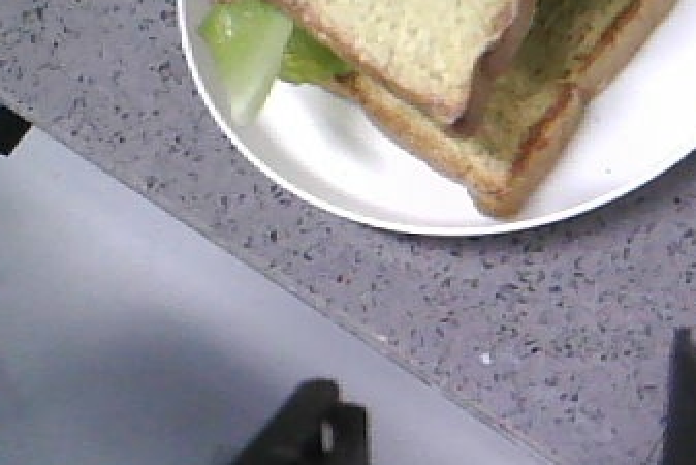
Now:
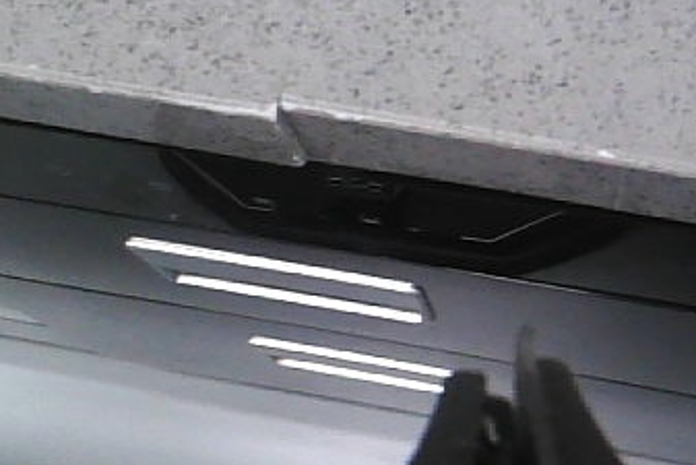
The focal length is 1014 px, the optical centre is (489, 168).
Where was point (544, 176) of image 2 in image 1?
out of view
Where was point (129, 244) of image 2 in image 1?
hidden
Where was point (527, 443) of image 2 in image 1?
on the gripper
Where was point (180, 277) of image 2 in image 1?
hidden
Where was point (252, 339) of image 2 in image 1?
hidden
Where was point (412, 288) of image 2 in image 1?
out of view
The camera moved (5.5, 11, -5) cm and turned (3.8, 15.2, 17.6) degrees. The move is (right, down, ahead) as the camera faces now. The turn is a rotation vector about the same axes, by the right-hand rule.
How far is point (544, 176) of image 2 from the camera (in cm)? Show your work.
In image 1: out of view, so can't triangulate
Depth: about 29.8 cm
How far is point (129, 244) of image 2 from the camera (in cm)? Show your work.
In image 1: hidden, so can't triangulate
Depth: about 58.5 cm
